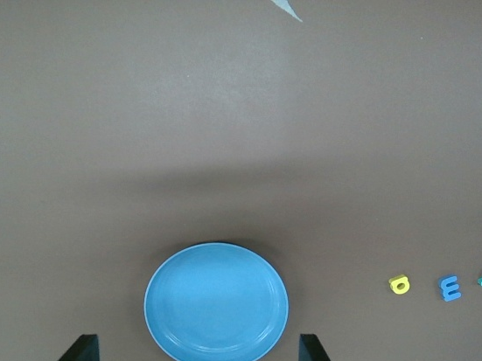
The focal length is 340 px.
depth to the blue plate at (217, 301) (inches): 19.0
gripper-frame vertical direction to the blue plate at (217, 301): down
